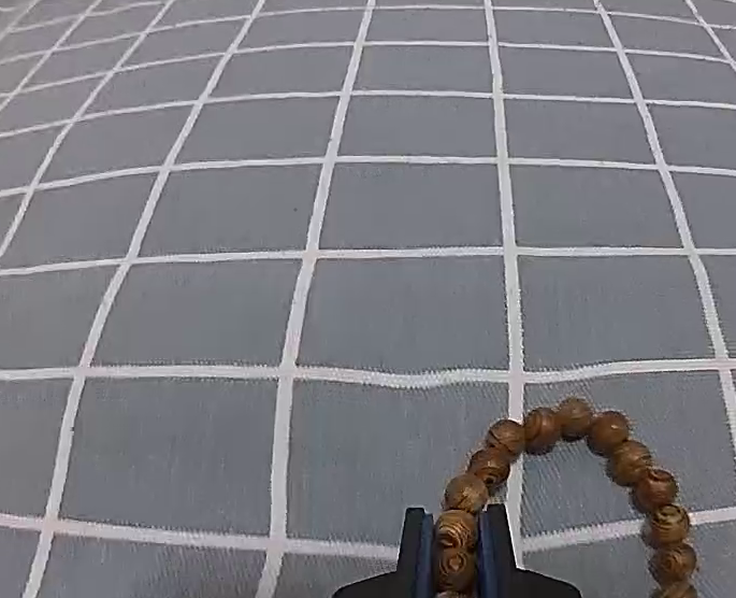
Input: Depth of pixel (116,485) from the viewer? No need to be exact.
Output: 13cm.
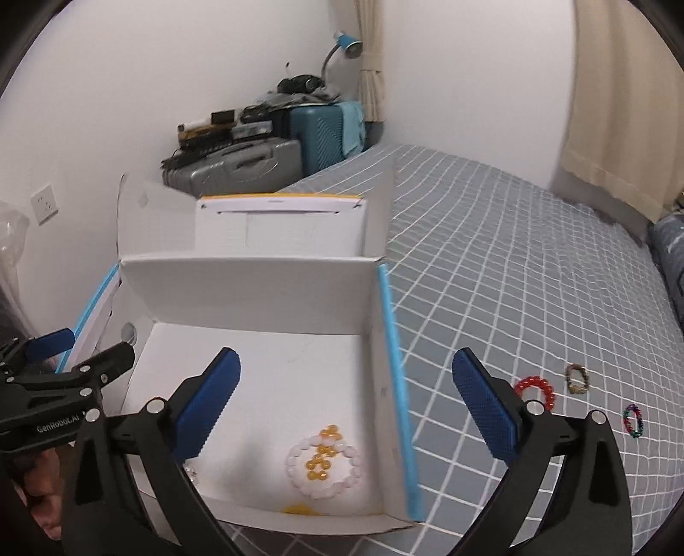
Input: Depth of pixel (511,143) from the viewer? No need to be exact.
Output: 84cm.
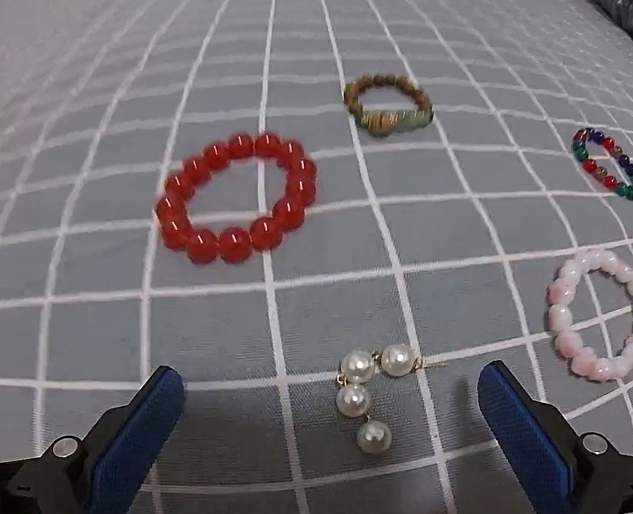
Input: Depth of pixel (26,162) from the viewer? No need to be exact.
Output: 17cm.
